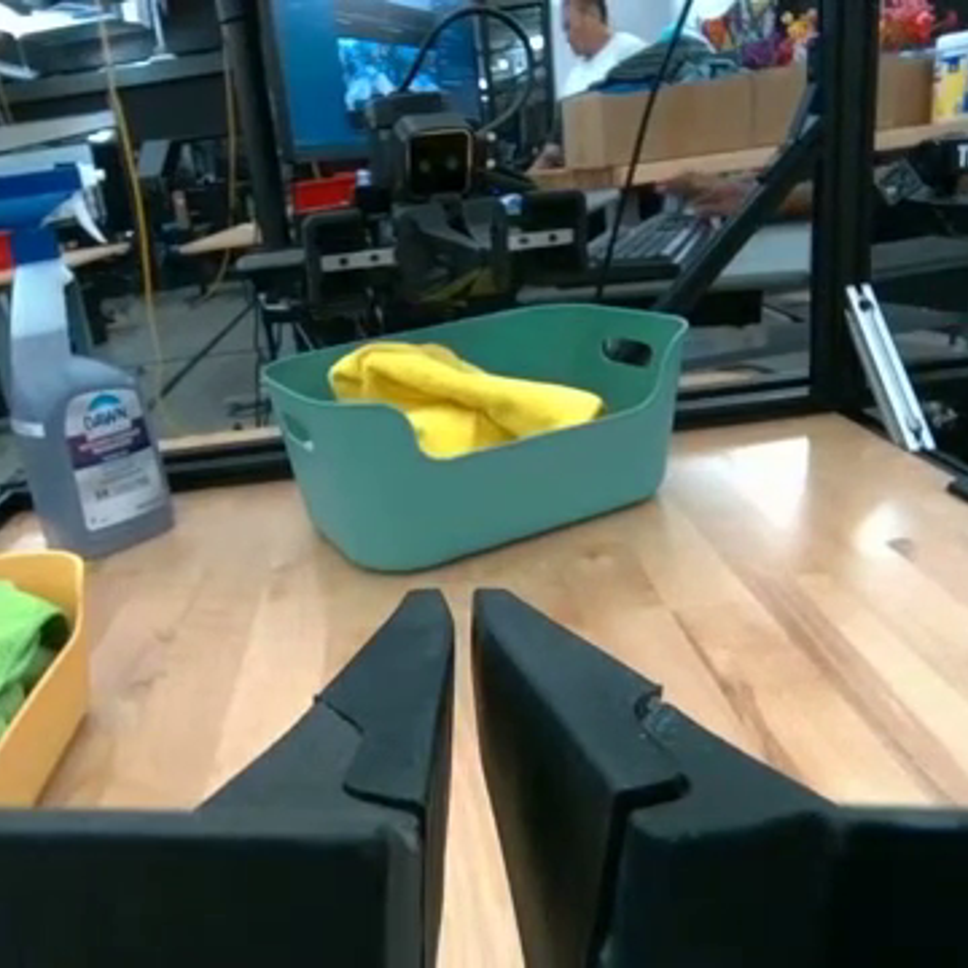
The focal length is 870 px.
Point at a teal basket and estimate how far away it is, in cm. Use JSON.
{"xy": [410, 509], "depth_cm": 54.4}
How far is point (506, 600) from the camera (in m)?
0.101
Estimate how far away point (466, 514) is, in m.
0.558
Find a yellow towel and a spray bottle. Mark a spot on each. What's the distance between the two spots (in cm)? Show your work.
Yellow towel: pixel (469, 407), depth: about 59.3 cm
Spray bottle: pixel (87, 445), depth: about 65.3 cm
Offset in the image plane: about 28.1 cm
Depth offset = 65.3 - 59.3 = 6.0 cm
Straight-line distance = sqrt(offset in the image plane^2 + depth offset^2) = sqrt(28.1^2 + 6.0^2) = 28.7 cm
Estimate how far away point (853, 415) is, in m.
0.745
